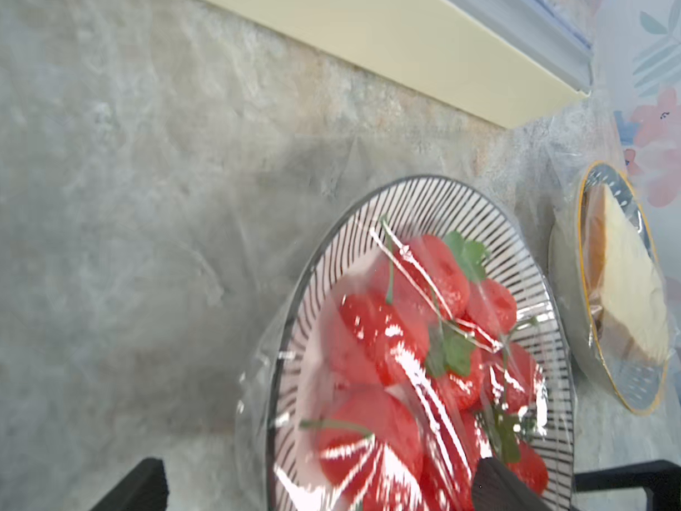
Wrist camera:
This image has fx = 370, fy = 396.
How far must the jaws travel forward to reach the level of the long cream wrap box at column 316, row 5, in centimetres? The approach-axis offset between the TCP and the long cream wrap box at column 316, row 5 is 12.9 cm.
